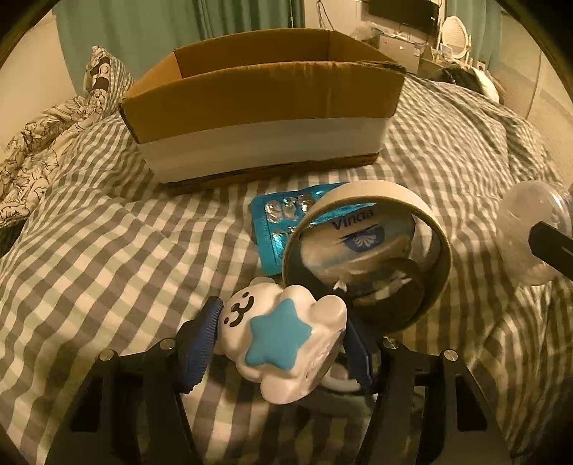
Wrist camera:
- Where in the image do you see the teal blister card, and how far from the camera (in centimeters)?
= [282, 221], 16.0 centimeters
- Find the open cardboard box and give the pixel.
= [264, 108]
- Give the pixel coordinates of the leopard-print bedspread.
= No leopard-print bedspread visible.
